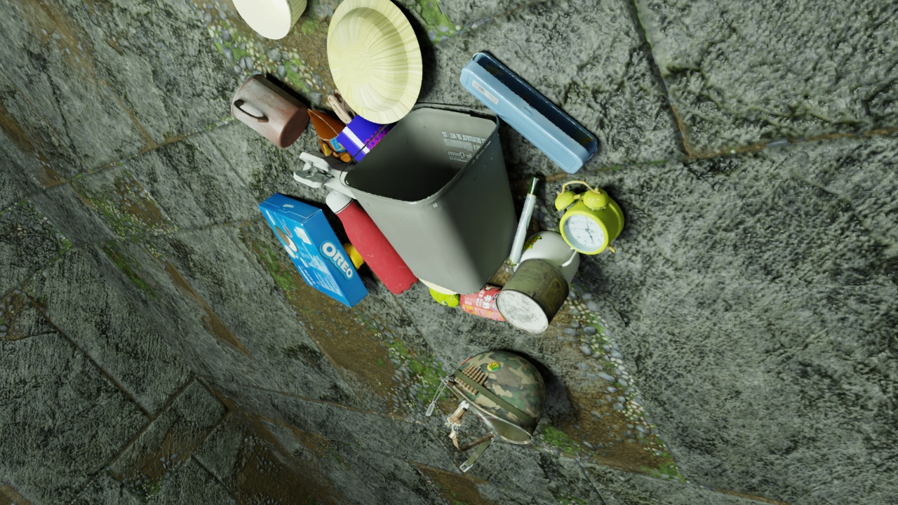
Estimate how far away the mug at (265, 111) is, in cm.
111.7
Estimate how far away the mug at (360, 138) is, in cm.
105.9
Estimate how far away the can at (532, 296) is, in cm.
97.9
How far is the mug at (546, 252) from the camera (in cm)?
101.9
